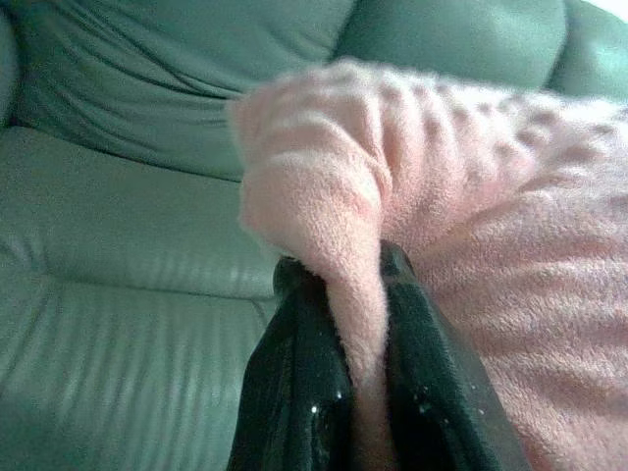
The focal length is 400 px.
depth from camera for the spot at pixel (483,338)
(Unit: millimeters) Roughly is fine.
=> 86 mm.
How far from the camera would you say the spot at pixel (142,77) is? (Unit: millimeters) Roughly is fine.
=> 675 mm.
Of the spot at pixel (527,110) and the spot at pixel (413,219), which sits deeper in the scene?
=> The spot at pixel (527,110).
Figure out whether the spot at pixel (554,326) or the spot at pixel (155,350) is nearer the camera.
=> The spot at pixel (554,326).
